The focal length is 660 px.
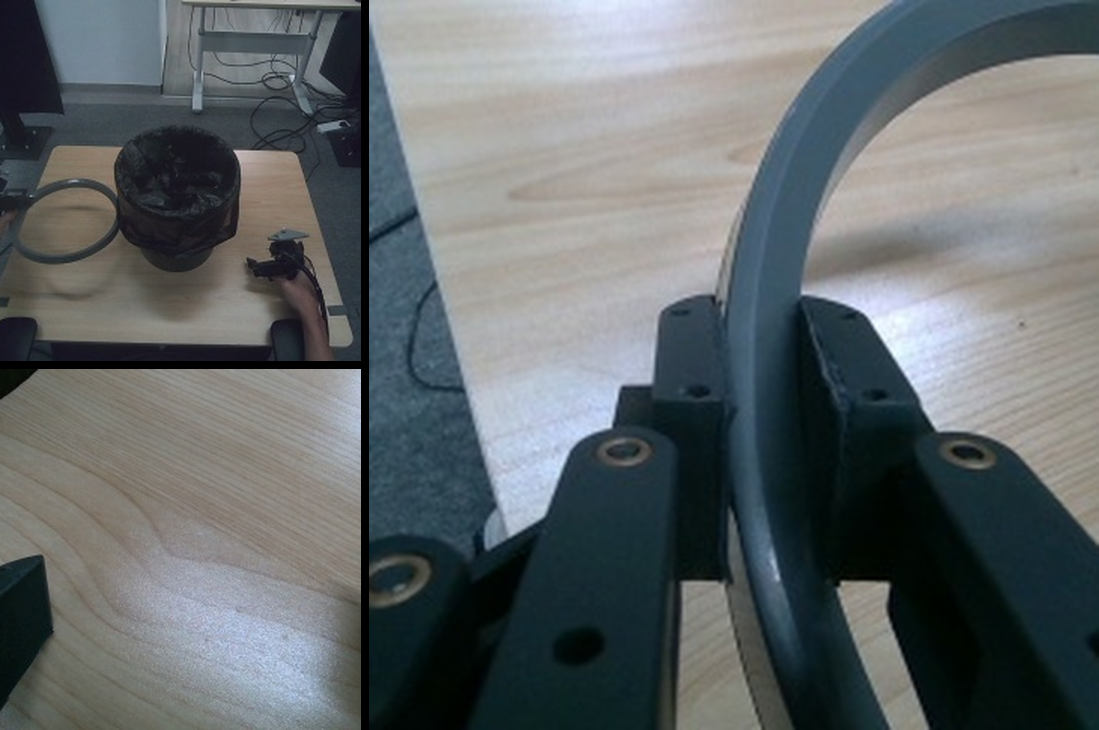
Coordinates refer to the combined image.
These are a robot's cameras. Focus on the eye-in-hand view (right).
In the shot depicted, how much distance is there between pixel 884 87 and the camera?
0.13 meters

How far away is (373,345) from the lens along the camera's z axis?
79.4cm

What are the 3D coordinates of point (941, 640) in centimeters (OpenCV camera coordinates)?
(2.2, 3.0, 7.1)

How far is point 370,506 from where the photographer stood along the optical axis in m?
0.73

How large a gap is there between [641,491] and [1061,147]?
26.6cm

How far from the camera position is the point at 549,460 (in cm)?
18.3

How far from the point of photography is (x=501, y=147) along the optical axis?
0.21 metres

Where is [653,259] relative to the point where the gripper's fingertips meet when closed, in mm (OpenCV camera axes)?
(-28, -29, 104)

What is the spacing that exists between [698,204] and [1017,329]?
119 millimetres

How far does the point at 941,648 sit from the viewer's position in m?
0.07

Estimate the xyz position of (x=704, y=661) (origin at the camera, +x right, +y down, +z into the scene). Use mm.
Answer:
(-8, 78, 174)

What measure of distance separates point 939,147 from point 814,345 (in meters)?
0.20

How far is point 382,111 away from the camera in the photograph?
90.7 centimetres

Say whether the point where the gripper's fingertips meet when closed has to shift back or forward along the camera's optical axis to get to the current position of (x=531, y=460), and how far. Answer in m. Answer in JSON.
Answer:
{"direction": "forward", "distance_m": 0.074}

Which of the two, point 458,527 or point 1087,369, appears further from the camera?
point 458,527

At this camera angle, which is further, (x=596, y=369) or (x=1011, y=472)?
(x=596, y=369)

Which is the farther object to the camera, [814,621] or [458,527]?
[458,527]

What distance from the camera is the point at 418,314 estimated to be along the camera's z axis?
32.22 inches

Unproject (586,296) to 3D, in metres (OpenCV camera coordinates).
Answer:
(-0.046, -0.021, 0.203)

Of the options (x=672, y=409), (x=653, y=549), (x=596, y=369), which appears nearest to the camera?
(x=653, y=549)

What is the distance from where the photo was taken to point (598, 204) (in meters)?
0.21

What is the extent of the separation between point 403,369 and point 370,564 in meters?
0.82

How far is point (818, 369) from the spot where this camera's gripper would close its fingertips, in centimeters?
2.2

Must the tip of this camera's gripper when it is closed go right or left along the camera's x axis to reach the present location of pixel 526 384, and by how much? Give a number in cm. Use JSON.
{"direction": "left", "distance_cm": 6.2}

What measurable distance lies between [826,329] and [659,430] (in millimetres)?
30

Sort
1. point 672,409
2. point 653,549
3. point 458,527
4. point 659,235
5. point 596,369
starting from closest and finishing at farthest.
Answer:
point 653,549
point 672,409
point 596,369
point 659,235
point 458,527

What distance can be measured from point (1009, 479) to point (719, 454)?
0.110 feet
